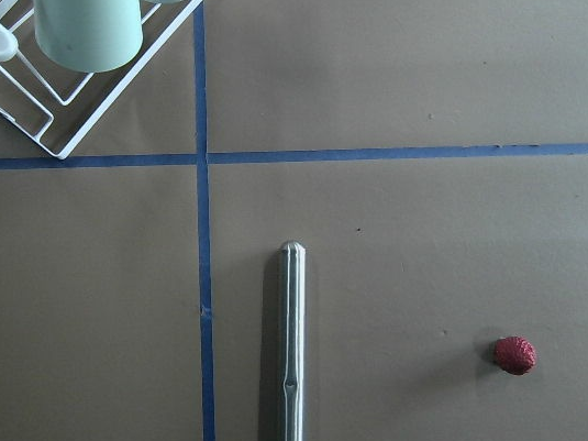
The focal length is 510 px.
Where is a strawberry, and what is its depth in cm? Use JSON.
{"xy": [514, 355], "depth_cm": 41.6}
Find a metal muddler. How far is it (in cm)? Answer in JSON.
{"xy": [290, 362], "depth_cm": 41.9}
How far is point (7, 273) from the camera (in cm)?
43.8
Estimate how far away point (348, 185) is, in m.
0.451
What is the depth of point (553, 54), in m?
0.464
